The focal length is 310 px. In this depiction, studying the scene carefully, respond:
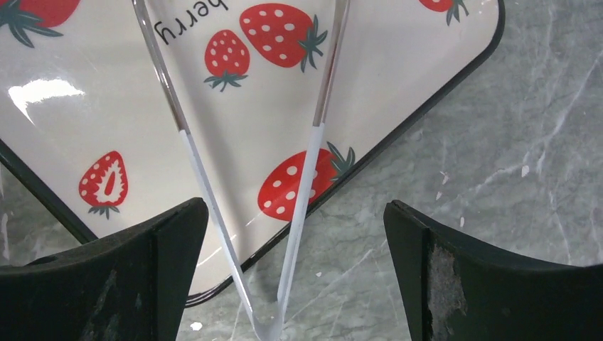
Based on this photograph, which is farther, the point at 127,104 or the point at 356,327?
the point at 356,327

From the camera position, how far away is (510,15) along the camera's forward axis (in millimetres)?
265

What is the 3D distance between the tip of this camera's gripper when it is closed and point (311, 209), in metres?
0.079

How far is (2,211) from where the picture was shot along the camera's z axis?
0.204 metres

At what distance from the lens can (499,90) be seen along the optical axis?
0.265m

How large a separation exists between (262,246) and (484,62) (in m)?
0.240

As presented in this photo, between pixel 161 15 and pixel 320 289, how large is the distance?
235 millimetres

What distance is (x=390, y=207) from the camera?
0.480 feet

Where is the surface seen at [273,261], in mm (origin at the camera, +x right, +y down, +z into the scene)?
(-26, 71, 235)

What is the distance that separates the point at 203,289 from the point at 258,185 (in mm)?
85

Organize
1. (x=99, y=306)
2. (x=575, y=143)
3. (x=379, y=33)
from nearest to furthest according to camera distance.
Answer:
1. (x=99, y=306)
2. (x=379, y=33)
3. (x=575, y=143)

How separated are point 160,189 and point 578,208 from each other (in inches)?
14.16

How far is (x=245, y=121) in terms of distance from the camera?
9.00 inches

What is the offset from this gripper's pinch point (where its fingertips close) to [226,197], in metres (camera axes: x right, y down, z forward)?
(-0.054, 0.002, 0.078)

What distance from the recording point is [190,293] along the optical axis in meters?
0.220

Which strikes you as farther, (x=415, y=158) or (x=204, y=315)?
(x=415, y=158)

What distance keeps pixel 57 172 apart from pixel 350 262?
21.9 cm

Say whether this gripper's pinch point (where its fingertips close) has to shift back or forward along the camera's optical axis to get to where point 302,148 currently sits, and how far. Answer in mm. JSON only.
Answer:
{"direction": "forward", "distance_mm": 87}

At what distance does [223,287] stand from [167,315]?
0.111 metres

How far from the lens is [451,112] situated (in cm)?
25.7

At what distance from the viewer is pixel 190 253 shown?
5.24 inches

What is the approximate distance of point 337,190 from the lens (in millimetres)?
228

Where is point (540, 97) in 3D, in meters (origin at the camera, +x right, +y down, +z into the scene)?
(0.208, -0.064, 0.272)

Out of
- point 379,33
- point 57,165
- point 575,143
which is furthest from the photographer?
point 575,143

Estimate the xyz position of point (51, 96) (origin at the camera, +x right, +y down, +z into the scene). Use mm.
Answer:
(-171, -48, 204)

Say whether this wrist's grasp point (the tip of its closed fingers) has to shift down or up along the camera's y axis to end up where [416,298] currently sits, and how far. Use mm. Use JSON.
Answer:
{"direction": "down", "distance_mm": 27}

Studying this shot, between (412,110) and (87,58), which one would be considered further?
(412,110)
